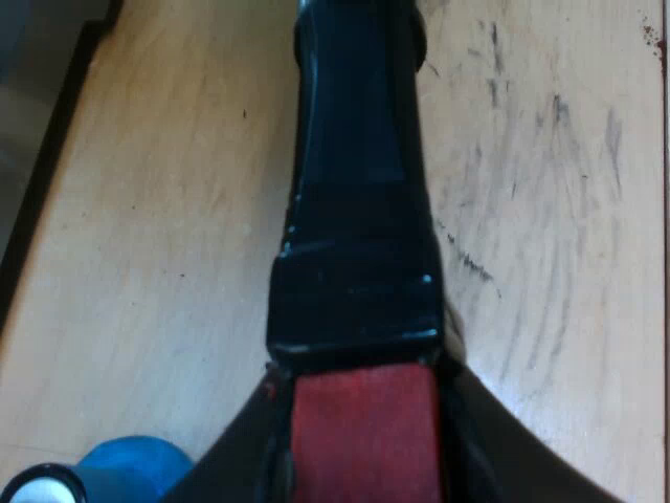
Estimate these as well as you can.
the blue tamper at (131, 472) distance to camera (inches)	8
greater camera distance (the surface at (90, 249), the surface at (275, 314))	surface at (90, 249)
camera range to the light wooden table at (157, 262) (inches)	10
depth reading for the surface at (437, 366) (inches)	4
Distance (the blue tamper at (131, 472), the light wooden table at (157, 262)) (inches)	3
